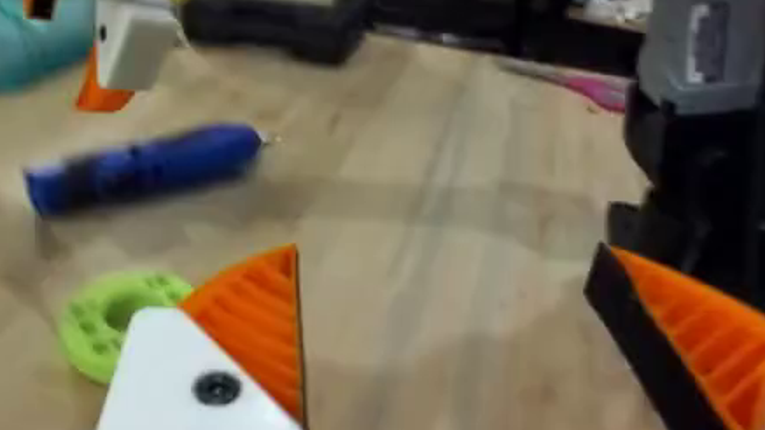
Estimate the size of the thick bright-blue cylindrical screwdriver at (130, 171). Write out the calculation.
Real span ≈ 20.3 cm
Endpoints: (30, 196), (260, 141)
Span in pixels = √((260 - 30)² + (196 - 141)²) = 236 px
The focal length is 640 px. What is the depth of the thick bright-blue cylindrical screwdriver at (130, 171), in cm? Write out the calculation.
Distance from the camera = focal length × real span / span in pixels = 640 × 20.3 / 236 = 55.1 cm
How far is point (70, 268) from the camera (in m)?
0.467
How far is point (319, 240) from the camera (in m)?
0.514
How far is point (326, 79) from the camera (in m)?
0.798
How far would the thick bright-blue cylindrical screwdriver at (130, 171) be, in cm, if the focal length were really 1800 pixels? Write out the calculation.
Distance from the camera = focal length × real span / span in pixels = 1800 × 20.3 / 236 = 154.8 cm
